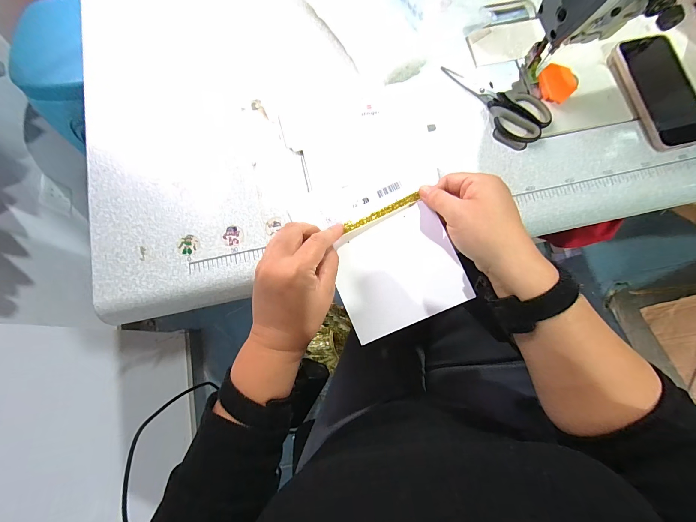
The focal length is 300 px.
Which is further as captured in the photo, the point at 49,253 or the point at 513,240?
the point at 49,253

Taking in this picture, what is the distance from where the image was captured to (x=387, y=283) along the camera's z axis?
32.7 cm

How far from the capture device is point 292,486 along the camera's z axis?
25.3cm

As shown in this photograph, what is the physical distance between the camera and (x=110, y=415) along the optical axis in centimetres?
59.5

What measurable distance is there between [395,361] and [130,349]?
24.33 inches

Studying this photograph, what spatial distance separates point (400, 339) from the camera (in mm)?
463

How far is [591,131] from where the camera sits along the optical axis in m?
0.38

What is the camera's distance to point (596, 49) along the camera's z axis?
41.3cm

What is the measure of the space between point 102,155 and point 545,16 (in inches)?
20.59

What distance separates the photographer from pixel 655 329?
0.78m

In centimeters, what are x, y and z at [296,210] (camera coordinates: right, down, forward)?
(-5.8, -5.8, 34.6)

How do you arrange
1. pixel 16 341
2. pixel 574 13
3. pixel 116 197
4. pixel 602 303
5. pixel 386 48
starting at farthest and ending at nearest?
pixel 602 303, pixel 16 341, pixel 386 48, pixel 116 197, pixel 574 13

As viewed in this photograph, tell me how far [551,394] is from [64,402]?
0.71 m

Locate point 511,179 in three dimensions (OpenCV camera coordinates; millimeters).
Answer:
(197, -98, 367)

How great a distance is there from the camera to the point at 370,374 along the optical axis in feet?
1.49

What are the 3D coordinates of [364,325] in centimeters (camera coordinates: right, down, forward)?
(1.8, 6.9, 32.4)

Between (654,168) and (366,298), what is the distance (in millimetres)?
389

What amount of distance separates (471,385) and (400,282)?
0.19m

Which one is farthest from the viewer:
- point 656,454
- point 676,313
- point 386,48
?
point 676,313

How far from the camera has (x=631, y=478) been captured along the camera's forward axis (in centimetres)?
22.9

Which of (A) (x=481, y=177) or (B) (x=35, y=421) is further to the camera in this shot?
(B) (x=35, y=421)

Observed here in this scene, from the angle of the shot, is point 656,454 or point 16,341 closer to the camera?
point 656,454

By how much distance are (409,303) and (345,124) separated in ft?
0.74
